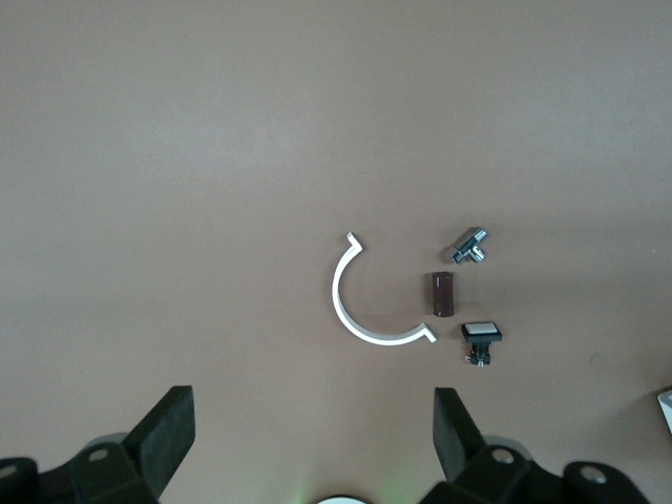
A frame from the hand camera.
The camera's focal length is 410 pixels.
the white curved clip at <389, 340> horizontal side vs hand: right
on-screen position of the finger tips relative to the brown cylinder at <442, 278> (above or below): below
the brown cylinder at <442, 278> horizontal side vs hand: right
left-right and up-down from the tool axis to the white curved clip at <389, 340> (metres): right: 0.082, then down: 0.099
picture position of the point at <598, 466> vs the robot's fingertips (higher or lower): lower
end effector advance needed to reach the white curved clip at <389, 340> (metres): 0.427
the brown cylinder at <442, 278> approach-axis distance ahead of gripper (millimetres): 410
